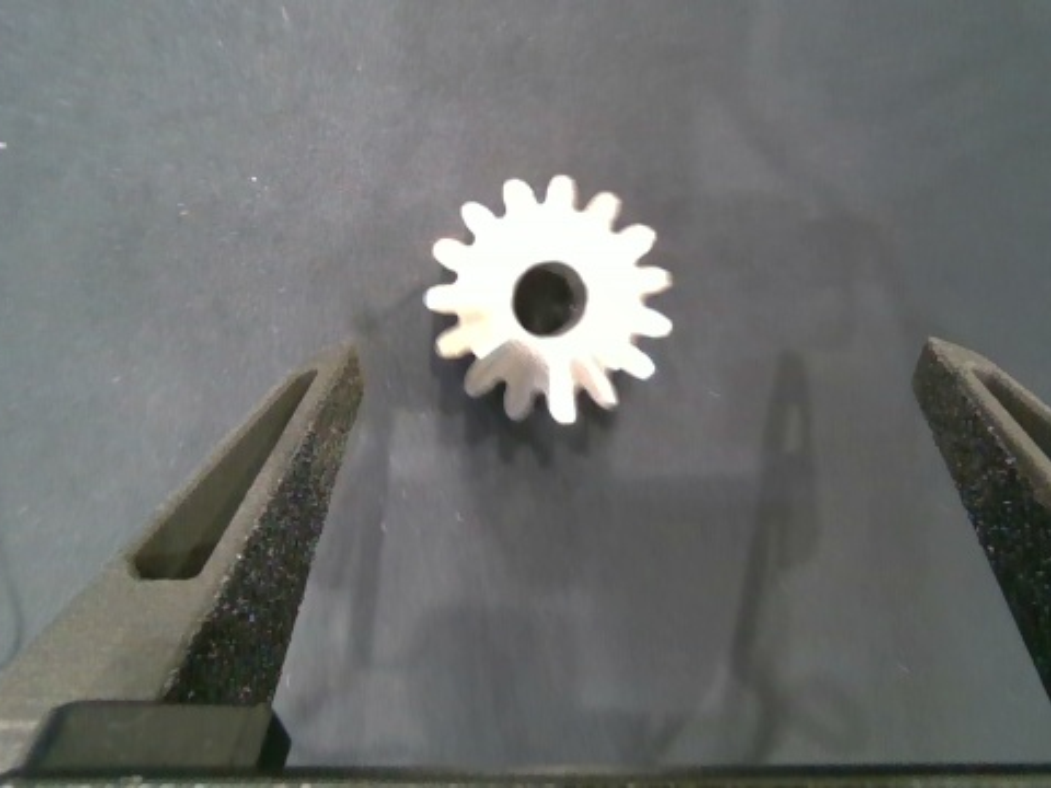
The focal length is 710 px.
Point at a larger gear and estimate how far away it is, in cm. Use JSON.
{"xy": [570, 335], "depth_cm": 14.5}
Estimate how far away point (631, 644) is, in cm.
18.6
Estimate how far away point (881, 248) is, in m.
0.18
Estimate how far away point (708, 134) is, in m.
0.17
